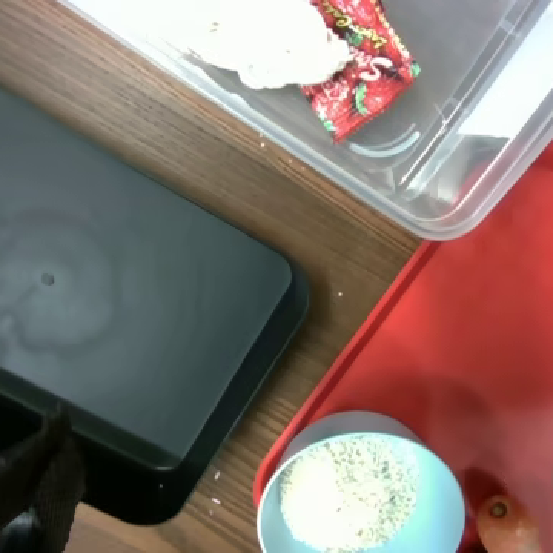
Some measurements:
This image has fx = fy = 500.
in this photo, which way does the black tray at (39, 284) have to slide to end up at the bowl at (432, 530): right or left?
right
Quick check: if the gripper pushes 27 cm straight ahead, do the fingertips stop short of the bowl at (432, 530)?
no
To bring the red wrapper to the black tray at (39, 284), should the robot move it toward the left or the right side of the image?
left
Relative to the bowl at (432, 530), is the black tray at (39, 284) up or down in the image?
up
